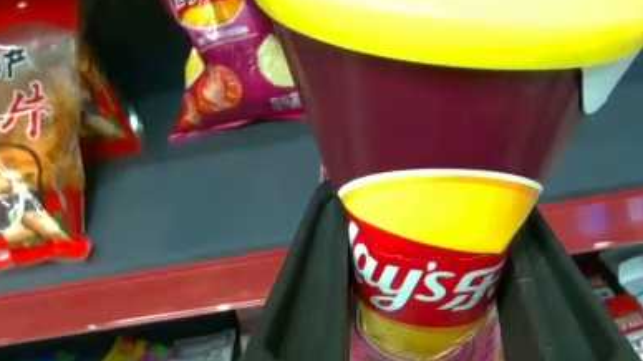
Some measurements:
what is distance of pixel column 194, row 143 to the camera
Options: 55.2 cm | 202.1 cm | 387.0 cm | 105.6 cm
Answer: 55.2 cm
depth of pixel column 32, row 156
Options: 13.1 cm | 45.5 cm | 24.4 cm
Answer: 45.5 cm
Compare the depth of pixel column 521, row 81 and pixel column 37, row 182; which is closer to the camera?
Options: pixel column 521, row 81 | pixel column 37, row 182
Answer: pixel column 521, row 81
